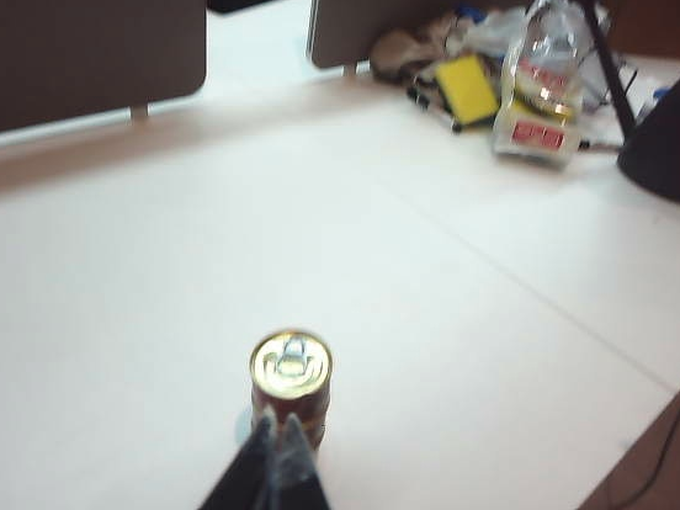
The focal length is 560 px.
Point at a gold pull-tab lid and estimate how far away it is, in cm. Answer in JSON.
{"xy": [292, 361], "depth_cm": 36.6}
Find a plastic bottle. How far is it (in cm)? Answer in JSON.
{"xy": [540, 78], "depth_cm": 85.7}
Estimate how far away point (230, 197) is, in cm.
67.5
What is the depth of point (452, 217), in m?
0.702
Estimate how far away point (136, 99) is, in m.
0.769
